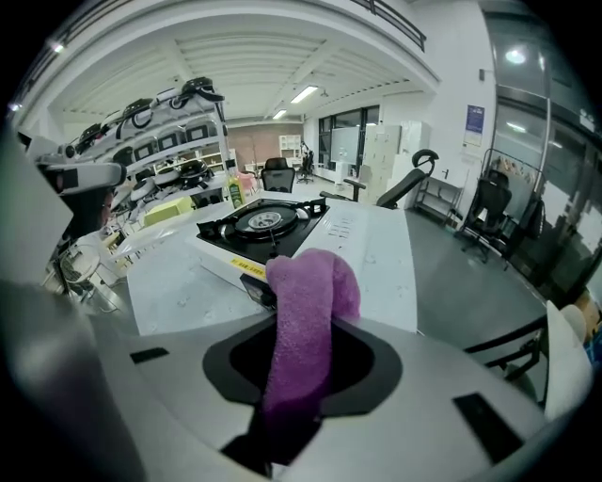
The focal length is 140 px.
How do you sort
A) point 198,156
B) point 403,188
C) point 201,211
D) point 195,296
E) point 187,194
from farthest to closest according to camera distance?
point 198,156 → point 201,211 → point 187,194 → point 403,188 → point 195,296

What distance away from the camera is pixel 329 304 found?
83 millimetres

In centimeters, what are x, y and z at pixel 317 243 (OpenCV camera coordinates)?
(1.9, 0.2, 21.4)

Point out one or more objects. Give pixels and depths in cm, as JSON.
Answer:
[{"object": "purple cloth", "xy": [306, 310], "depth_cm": 7.9}]

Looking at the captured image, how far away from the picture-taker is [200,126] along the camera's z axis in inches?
37.10

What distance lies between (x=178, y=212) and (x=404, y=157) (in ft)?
12.774

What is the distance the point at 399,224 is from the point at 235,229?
1.493ft

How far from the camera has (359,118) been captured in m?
3.236

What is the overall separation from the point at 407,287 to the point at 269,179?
2.144m

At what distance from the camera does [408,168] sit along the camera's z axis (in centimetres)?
206.5

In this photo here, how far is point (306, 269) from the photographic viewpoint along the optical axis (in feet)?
0.314

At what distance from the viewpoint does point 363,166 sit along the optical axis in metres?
2.890

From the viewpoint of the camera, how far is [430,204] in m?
2.152

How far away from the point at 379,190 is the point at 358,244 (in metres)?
3.220

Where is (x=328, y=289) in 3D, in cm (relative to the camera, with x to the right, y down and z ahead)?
(1.5, 3.0, 8.8)

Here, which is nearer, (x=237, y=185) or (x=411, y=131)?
(x=237, y=185)

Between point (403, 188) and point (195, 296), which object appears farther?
point (403, 188)

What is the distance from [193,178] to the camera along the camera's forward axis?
43.69 inches
